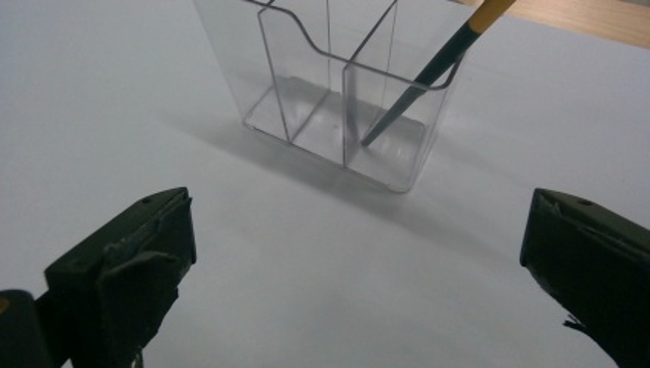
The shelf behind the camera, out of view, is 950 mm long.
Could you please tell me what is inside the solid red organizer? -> The organizer is actually clear rather than red, and it holds a slim stick-like object.
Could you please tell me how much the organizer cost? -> Sorry, I can't tell its price.
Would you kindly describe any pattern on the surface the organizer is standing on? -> The surface looks plain, with no printed pattern.
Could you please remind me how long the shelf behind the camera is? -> It is 950 mm long.
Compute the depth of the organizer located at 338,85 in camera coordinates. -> 6.0 in
